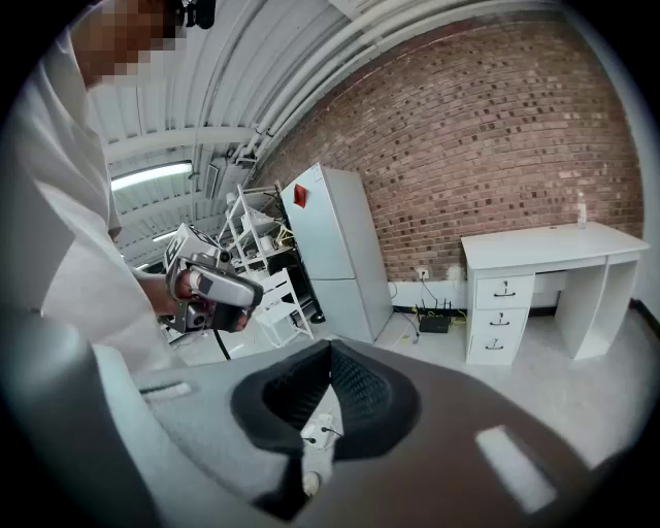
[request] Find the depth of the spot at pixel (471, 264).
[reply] 23.5 inches
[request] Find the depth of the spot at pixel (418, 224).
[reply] 45.7 inches
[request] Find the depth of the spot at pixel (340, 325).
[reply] 57.1 inches
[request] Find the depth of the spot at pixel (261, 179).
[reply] 102.6 inches
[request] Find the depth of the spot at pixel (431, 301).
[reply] 50.0 inches
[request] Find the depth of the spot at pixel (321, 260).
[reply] 50.1 inches
